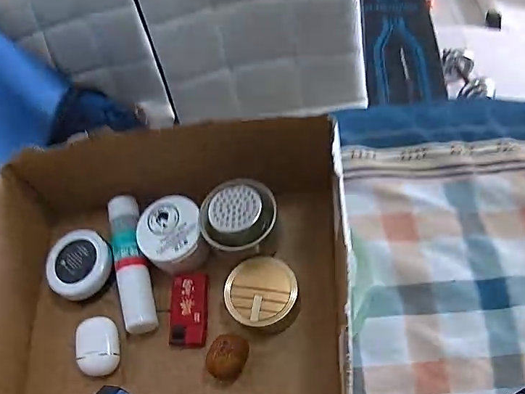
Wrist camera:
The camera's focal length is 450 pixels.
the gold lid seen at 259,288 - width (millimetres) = 65
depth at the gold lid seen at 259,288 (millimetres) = 380
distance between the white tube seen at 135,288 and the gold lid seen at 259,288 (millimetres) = 121
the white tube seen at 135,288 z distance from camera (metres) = 0.39
